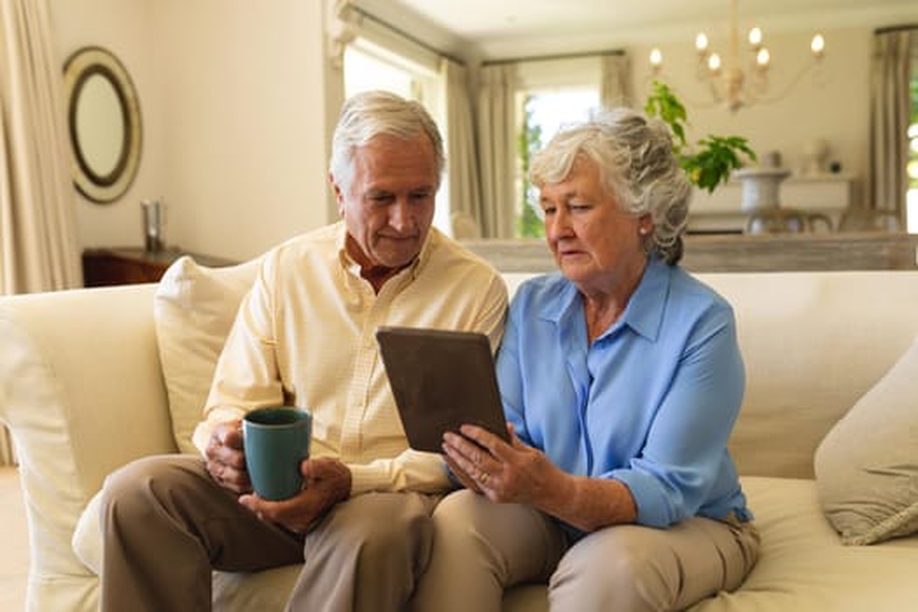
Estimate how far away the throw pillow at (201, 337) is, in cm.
176.0
